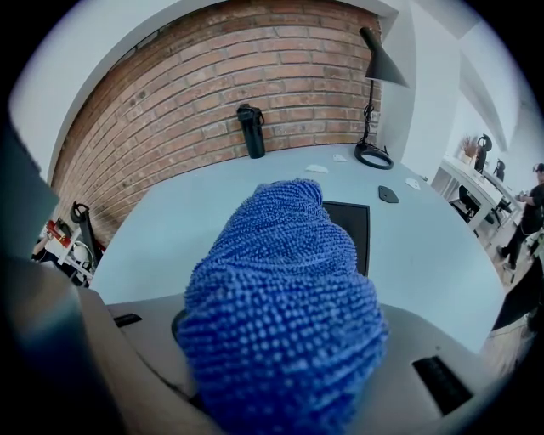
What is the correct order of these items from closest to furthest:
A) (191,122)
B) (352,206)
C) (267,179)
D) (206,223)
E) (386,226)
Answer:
(352,206) → (386,226) → (206,223) → (267,179) → (191,122)

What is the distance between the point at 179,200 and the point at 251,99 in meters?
0.465

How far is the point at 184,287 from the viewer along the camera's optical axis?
17.4 centimetres

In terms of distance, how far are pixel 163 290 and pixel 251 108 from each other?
1.874ft

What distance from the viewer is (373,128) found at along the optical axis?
464 millimetres

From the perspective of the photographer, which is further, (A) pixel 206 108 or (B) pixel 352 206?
(A) pixel 206 108

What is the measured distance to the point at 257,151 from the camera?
1.615ft

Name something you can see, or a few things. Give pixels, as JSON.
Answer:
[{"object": "blue cloth", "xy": [280, 305]}, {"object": "black telephone", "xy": [352, 231]}]

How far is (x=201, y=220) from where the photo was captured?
0.286 m

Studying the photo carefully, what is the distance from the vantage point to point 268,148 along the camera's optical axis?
54.3 cm

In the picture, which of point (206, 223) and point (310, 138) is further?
point (310, 138)

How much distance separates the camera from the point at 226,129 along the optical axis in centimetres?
46.8

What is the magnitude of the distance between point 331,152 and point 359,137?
9.51 inches

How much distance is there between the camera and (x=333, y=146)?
1.685 feet

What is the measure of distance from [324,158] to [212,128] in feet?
1.559

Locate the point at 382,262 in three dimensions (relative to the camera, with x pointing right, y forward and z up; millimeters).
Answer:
(172, 155, -73)

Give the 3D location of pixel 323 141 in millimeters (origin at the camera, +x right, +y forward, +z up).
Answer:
(242, 529, 352)

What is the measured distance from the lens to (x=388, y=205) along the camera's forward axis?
232mm
